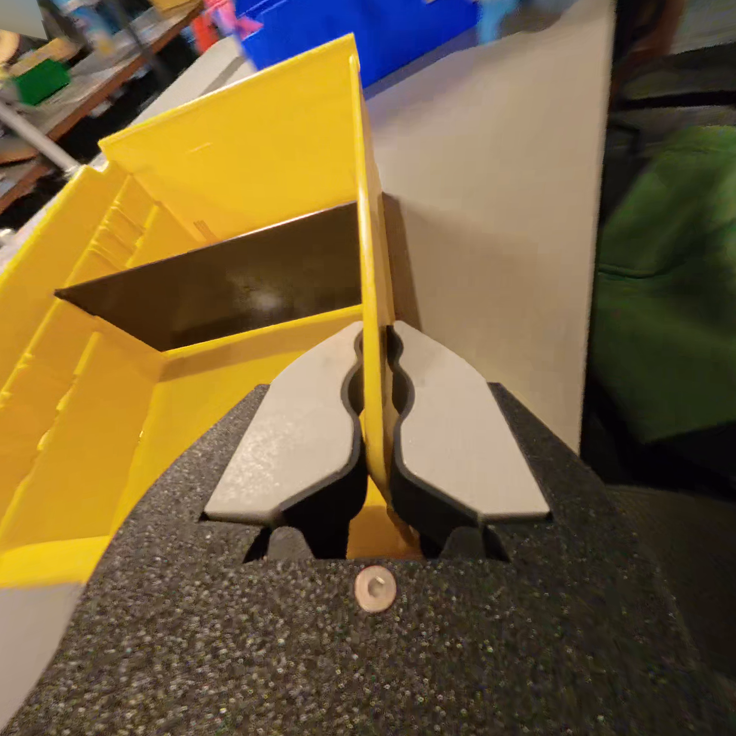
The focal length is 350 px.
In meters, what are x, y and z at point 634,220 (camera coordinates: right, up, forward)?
(0.212, 0.117, 0.263)

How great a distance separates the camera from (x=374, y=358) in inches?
4.27

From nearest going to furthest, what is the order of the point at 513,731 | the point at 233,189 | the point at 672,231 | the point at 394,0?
the point at 513,731 < the point at 672,231 < the point at 233,189 < the point at 394,0

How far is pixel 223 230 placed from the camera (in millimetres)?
319

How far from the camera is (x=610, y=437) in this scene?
28.8cm

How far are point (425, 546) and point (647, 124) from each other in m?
1.41

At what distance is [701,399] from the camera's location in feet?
0.73

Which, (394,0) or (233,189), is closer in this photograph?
(233,189)

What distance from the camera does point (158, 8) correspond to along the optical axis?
2057mm

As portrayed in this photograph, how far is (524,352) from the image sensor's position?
18.8 centimetres

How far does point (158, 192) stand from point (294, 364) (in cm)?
28.3

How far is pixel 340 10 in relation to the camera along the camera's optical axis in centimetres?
34.4

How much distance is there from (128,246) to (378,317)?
0.796 ft

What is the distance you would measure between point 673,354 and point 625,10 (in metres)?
1.53

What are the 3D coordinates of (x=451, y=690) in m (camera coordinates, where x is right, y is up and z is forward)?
(0.010, -0.038, 0.042)

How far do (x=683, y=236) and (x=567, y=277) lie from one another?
0.11 m

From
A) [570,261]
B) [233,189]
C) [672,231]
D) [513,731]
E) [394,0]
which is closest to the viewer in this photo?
[513,731]

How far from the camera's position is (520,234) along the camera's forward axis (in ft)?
0.75

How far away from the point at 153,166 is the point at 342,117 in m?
0.16

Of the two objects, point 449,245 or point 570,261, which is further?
point 449,245

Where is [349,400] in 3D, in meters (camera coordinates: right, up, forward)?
(-0.005, -0.009, 0.097)

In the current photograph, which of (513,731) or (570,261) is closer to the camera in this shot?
(513,731)

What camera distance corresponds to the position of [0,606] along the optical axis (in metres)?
0.22
